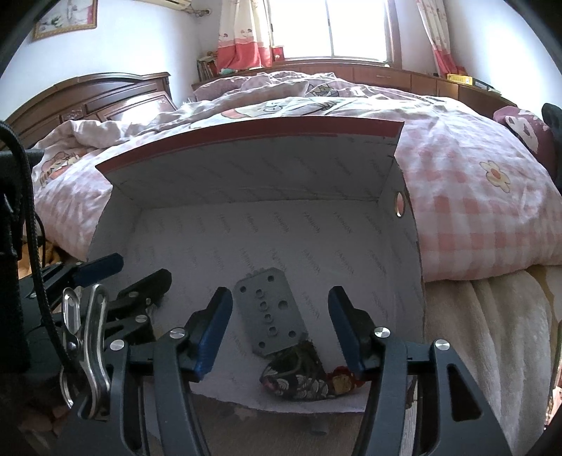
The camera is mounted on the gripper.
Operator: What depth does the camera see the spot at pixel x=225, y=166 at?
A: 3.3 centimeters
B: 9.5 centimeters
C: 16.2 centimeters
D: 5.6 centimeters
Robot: C
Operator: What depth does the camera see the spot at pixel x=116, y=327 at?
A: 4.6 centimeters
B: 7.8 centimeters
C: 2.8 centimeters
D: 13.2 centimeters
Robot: B
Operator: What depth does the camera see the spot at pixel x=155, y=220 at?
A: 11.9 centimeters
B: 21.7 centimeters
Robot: B
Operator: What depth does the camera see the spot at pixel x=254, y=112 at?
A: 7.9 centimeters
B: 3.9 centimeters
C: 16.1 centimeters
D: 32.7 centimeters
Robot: D
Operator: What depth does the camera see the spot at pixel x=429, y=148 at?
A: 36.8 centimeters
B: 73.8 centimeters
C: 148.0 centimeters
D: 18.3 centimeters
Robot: D
